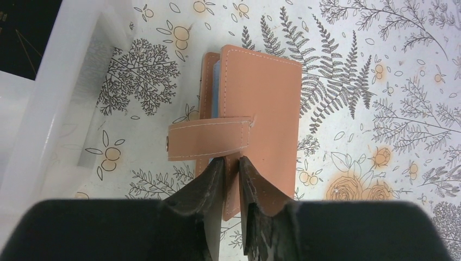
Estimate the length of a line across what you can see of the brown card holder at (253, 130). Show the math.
True size ≈ 10.2 cm
Edges: (227, 219), (238, 47)
Apparent size = sqrt((238 - 227)^2 + (219 - 47)^2) = 172 px
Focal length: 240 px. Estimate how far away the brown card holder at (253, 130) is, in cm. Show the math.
Depth = focal length * true size / apparent size = 240 * 10.2 / 172 = 14.2 cm
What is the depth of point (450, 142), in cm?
25.1
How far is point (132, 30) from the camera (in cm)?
15.7
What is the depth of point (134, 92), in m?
0.159
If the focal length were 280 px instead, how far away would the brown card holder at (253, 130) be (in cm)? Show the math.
Depth = focal length * true size / apparent size = 280 * 10.2 / 172 = 16.6 cm
